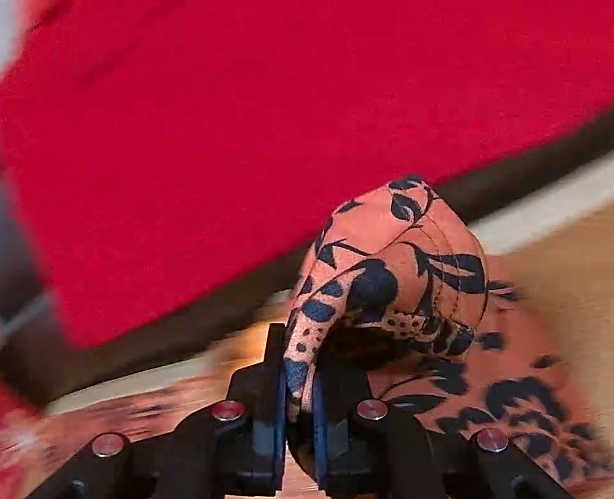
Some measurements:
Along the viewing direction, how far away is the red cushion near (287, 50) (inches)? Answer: 15.1 inches
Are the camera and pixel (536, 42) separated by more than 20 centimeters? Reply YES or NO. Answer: YES
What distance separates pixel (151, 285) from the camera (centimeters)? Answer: 52.9 centimeters
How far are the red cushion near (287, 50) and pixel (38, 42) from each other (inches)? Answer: 18.3 inches
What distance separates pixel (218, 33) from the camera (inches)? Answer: 15.6 inches
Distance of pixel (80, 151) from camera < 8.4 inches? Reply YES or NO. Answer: NO
